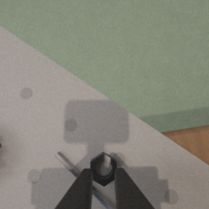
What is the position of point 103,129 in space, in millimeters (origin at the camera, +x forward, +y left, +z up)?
(127, 1, -21)

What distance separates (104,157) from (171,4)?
3.881 feet

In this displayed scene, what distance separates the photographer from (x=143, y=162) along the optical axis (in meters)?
0.12

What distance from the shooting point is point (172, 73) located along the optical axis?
2.965 ft

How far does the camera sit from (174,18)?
95.8 centimetres

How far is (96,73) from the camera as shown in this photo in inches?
35.40

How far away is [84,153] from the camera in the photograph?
12.4 centimetres

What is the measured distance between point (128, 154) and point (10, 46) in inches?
5.53

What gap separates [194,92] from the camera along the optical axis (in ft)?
2.92

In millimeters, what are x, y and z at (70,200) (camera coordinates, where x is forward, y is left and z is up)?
(65, 14, -39)

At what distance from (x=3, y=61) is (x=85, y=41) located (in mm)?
866

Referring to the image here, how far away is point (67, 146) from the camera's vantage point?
125 millimetres

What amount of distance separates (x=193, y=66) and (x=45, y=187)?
3.349 ft

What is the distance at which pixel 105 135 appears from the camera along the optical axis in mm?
126

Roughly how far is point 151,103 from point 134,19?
54.3 cm

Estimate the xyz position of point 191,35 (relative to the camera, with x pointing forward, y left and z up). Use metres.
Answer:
(0.942, -0.539, 0.427)

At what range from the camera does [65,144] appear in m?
0.12
